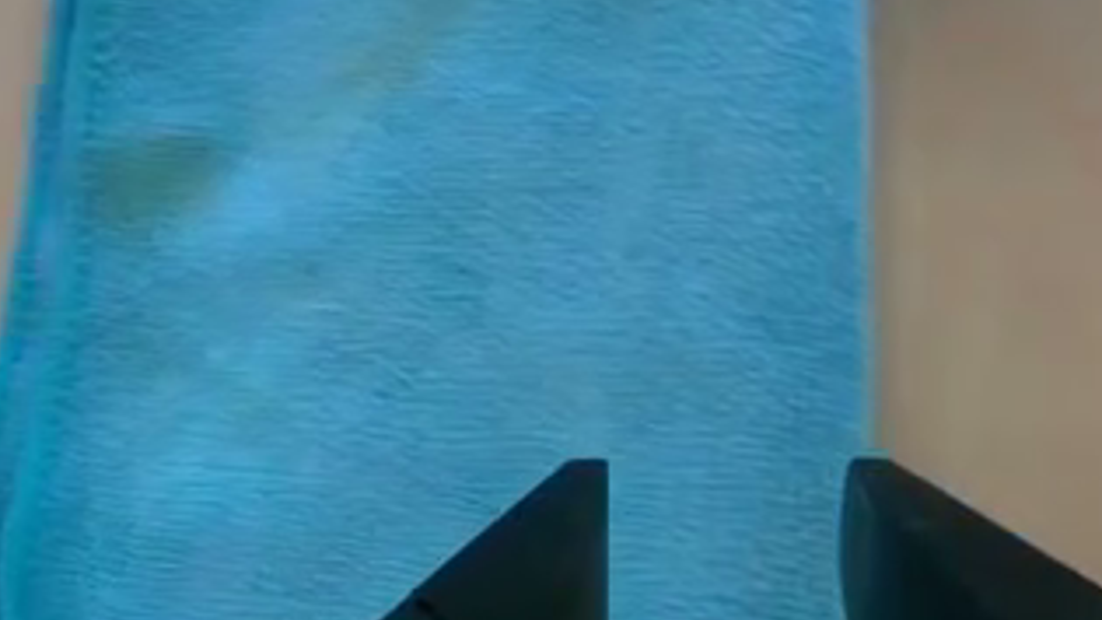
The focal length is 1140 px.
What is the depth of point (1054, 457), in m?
0.165
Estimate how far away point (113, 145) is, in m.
0.207
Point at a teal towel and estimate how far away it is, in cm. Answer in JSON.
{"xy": [442, 239], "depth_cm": 19.4}
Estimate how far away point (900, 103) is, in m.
0.181
